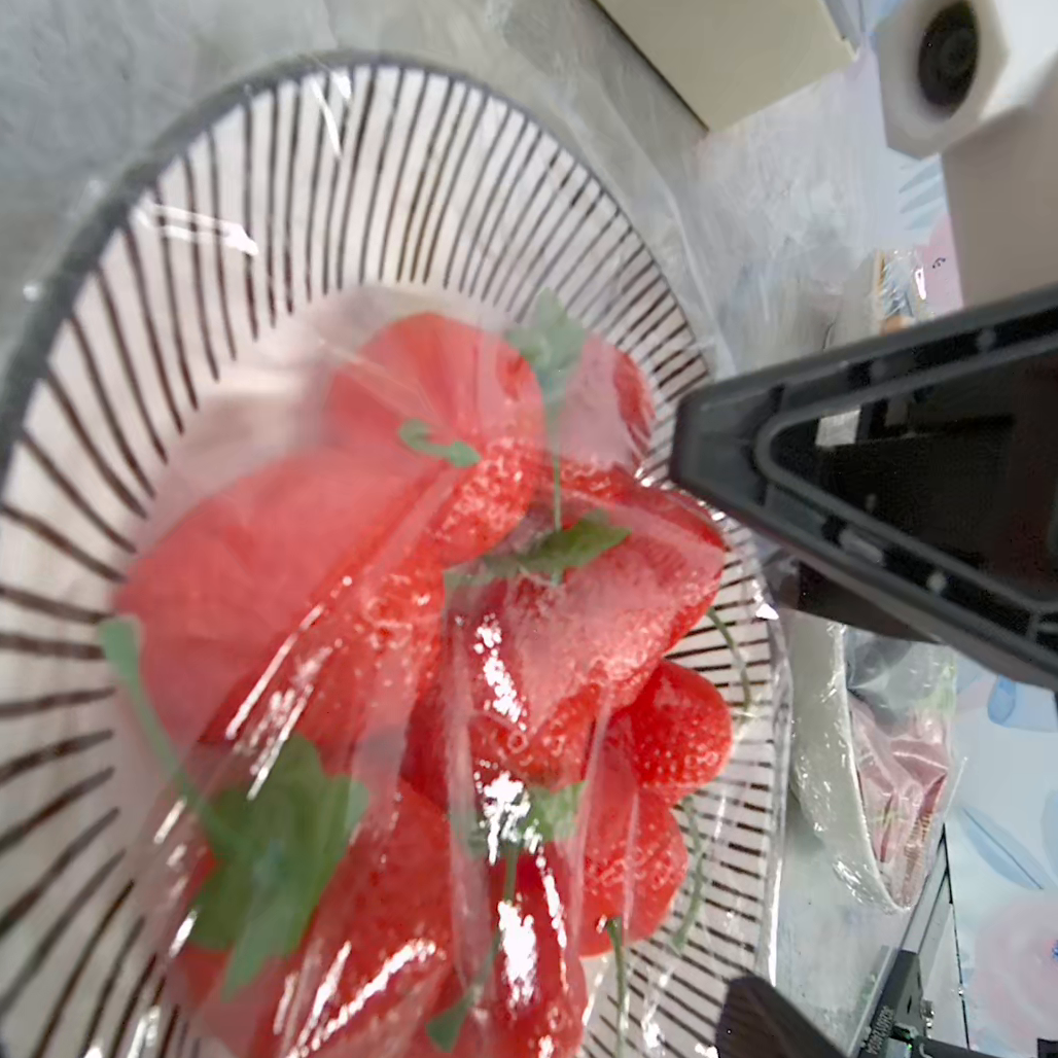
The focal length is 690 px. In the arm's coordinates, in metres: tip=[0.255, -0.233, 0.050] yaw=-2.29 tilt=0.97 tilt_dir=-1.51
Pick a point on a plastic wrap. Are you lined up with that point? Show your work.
Plastic wrap: pixel (364, 688)
Where the gripper would land if lowered vertically: (437, 1002)
Offset right in the picture ≈ -0.013 m
Offset up in the picture ≈ 0.039 m
Picture right, in the arm's axes = (cos(yaw), sin(yaw)) = (cos(-2.29), sin(-2.29)) = (-0.659, -0.752)
Picture up, in the arm's axes = (-sin(yaw), cos(yaw)) = (0.752, -0.659)
Move = offset right × picture right + offset up × picture up = -0.013 × (-0.659, -0.752) + 0.039 × (0.752, -0.659) = (0.038, -0.016) m
Goal = tip + move = (0.255, -0.233) + (0.038, -0.016) = (0.293, -0.249) m
Length of the move = √(0.038² + (-0.016)²) = 0.041 m
Lined up (within 0.02 m)? 0.041 ≥ 0.02, so no
